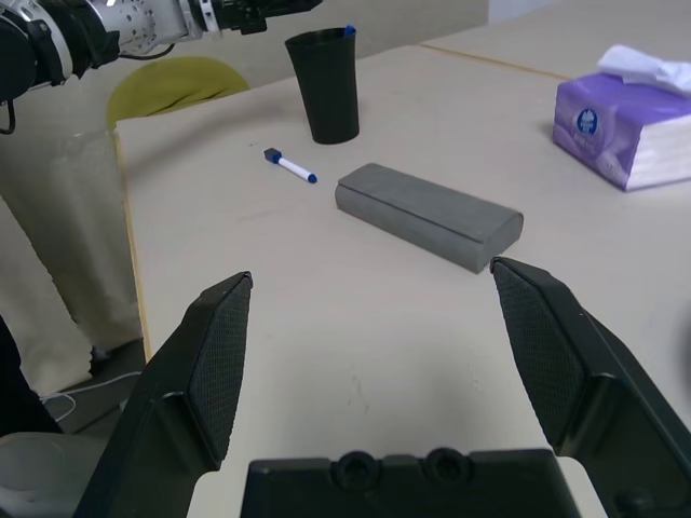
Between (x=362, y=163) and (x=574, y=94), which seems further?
(x=362, y=163)

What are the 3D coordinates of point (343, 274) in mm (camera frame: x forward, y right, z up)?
(328, 3, -12)

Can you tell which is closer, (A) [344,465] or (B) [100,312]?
(A) [344,465]

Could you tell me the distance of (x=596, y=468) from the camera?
8.5 cm

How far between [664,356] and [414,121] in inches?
15.69

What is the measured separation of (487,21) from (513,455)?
1.480m

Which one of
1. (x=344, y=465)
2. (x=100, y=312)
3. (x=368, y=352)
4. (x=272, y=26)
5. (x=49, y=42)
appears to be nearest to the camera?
(x=344, y=465)

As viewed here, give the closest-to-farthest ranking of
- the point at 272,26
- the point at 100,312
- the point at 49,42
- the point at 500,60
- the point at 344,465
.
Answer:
the point at 344,465
the point at 49,42
the point at 500,60
the point at 272,26
the point at 100,312

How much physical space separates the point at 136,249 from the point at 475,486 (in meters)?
0.408

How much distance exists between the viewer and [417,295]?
0.300 metres

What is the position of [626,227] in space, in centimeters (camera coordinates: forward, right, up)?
(32.4, 22.1, 2.5)

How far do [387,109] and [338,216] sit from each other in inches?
10.58

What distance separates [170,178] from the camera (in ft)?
1.704

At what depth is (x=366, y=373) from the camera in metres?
0.254

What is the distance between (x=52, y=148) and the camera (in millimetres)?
986

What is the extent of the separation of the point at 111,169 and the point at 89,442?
87.3 centimetres

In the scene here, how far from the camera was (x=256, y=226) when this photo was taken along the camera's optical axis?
404 millimetres

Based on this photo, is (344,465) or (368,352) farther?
(368,352)

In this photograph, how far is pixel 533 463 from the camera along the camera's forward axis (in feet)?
0.198

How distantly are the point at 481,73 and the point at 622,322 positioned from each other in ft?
1.692

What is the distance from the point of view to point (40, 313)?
3.640 feet

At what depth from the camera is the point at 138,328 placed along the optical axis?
1.323 m

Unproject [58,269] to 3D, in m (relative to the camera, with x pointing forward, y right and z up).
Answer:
(1.133, -0.758, -0.026)
